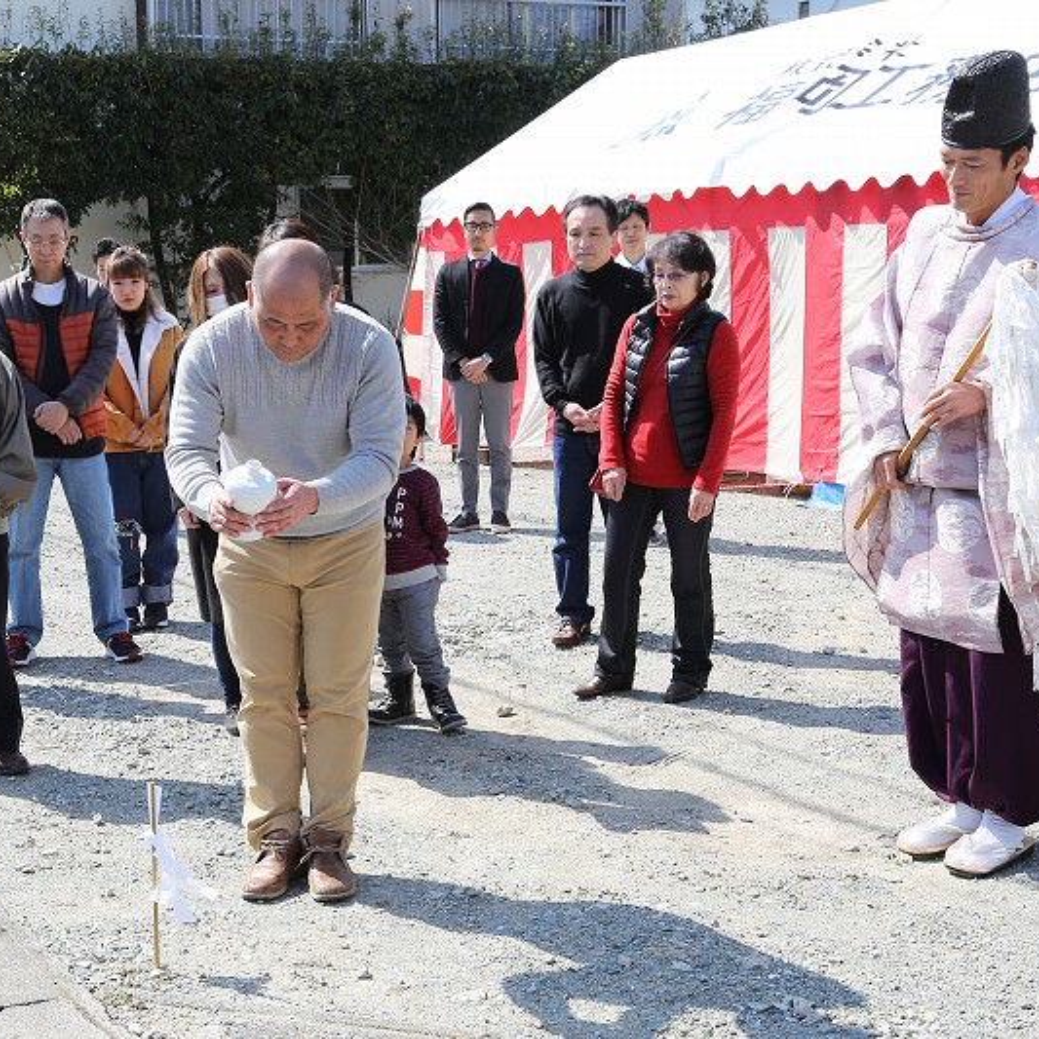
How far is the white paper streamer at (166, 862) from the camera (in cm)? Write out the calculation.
Opposite edges: (159, 784), (169, 915)
Real size ≈ 30.9 cm
Size in pixels = √((169 - 159)² + (915 - 784)²) = 131 px
Focal length ≈ 1660 px
Distance = focal length × real size / size in pixels = 1660 × 30.9 / 131 = 391.6 cm
